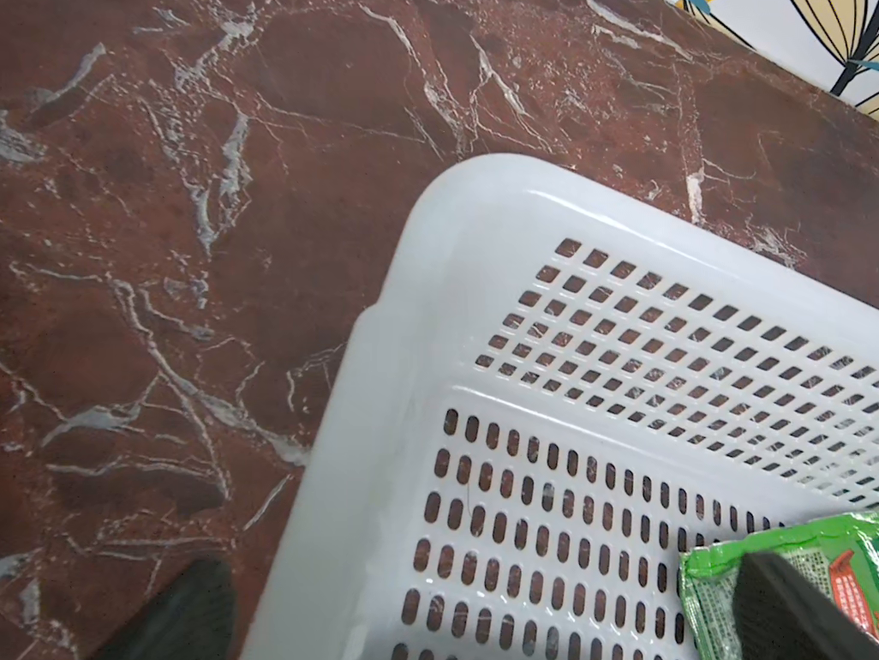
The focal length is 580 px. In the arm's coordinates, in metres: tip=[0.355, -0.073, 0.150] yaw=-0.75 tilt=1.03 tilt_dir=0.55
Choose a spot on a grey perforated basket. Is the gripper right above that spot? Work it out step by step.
Grey perforated basket: at (465, 188)
Spot straight below the gripper: (328, 585)
Gap right in the image ≈ 0.007 m
Gap up in the image ≈ 0.092 m
Image right, in the arm's axes = (cos(yaw), sin(yaw)) = (cos(-0.75), sin(-0.75)) = (0.732, -0.682)
Image up, in the arm's axes = (-sin(yaw), cos(yaw)) = (0.682, 0.732)
Move = gap right × image right + gap up × image up = 0.007 × (0.732, -0.682) + 0.092 × (0.682, 0.732) = (0.068, 0.063) m
Target = tip + move = (0.355, -0.073) + (0.068, 0.063) = (0.423, -0.010) m
Distance to move = √(0.068² + 0.063²) = 0.093 m
Lined up (within 0.02 m)? 0.093 ≥ 0.02, so no
